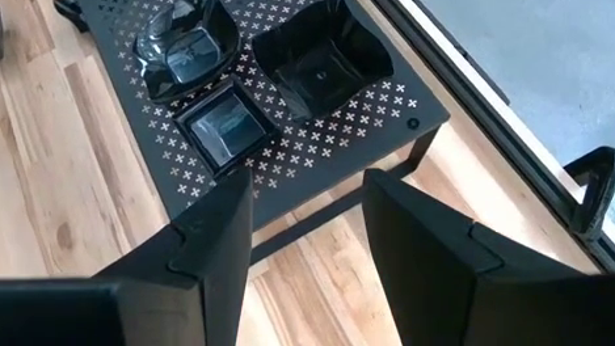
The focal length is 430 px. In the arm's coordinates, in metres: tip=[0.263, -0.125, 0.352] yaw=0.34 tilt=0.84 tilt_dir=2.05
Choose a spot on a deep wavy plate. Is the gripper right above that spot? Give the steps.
Deep wavy plate: pixel (320, 66)
Where the gripper would land: (340, 290)
Offset right in the image ≈ -0.002 m
Offset up in the image ≈ 0.162 m
Image right, in the arm's axes = (cos(yaw), sin(yaw)) = (cos(0.34), sin(0.34)) = (0.943, 0.333)
Image up, in the arm's axes = (-sin(yaw), cos(yaw)) = (-0.333, 0.943)
Move = offset right * image right + offset up * image up = -0.002 * (0.943, 0.333) + 0.162 * (-0.333, 0.943) = (-0.056, 0.152) m
Target = tip + move = (0.263, -0.125) + (-0.056, 0.152) = (0.207, 0.027) m
Distance to move = sqrt((-0.056)^2 + 0.152^2) = 0.162 m
Lined up (within 0.02 m)? 0.162 >= 0.02, so no
